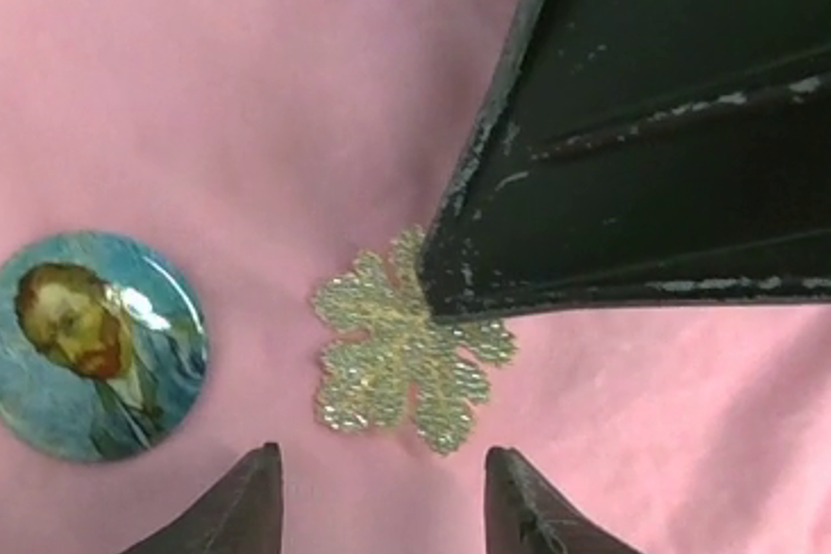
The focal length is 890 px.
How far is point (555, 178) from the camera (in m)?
0.13
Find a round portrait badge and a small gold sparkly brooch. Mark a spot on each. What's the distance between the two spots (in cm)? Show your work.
Round portrait badge: at (89, 332), depth: about 16.4 cm
Small gold sparkly brooch: at (396, 366), depth: about 16.9 cm
Gap in the image plane: about 5.7 cm
Depth gap = 16.9 - 16.4 = 0.5 cm
Distance = sqrt(gap in the image plane^2 + depth gap^2) = sqrt(5.7^2 + 0.5^2) = 5.7 cm
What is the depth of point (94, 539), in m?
0.17
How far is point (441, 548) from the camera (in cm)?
17.0
